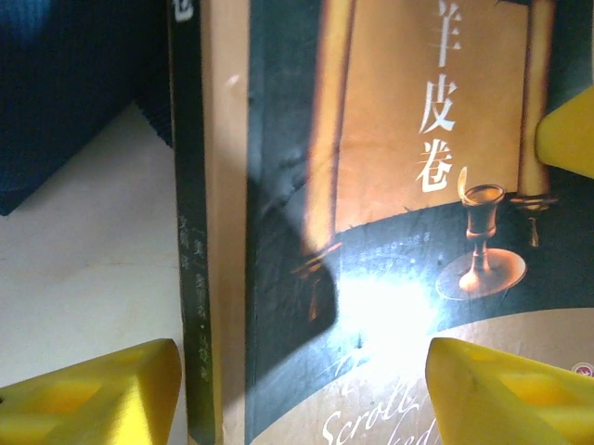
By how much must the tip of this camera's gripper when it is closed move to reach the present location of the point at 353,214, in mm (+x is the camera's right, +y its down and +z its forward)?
(14, -37, 12)

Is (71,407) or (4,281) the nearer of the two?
(71,407)

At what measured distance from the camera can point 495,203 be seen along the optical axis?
0.132 metres

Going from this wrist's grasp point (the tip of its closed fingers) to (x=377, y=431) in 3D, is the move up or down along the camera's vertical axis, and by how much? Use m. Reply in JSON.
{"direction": "down", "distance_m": 0.043}

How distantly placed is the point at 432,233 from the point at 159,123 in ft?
0.306

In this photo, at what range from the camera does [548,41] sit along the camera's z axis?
0.124 m

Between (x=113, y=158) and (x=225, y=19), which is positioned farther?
(x=113, y=158)

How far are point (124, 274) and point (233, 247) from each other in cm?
4.9

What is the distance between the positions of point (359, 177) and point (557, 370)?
0.206ft

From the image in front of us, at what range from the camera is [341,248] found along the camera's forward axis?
0.106m

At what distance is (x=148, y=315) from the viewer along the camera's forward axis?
114 millimetres

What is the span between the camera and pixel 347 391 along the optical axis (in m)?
0.125

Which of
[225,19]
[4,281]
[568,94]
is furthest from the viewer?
[568,94]

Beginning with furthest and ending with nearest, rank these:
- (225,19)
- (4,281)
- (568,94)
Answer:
(568,94) → (4,281) → (225,19)

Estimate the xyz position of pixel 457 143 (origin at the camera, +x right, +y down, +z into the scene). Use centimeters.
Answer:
(5.2, -2.6, 11.9)

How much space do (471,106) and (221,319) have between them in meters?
0.101

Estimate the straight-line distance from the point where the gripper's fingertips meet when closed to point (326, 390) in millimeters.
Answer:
35

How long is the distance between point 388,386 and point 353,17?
12.0 centimetres

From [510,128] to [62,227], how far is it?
0.490 feet

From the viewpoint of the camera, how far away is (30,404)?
0.063 meters

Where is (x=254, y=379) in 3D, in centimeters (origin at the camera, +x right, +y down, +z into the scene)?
(-1.2, 4.3, 9.8)

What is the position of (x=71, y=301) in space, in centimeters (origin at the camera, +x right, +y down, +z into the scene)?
(-6.8, 2.4, 10.8)

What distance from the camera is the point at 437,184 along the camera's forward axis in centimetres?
12.0

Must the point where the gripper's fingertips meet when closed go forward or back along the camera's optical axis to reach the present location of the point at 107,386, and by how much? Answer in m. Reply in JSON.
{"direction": "back", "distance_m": 0.025}

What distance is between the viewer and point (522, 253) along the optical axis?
0.471ft

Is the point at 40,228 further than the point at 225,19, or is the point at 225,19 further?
the point at 40,228

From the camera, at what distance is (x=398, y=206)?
11.4 cm
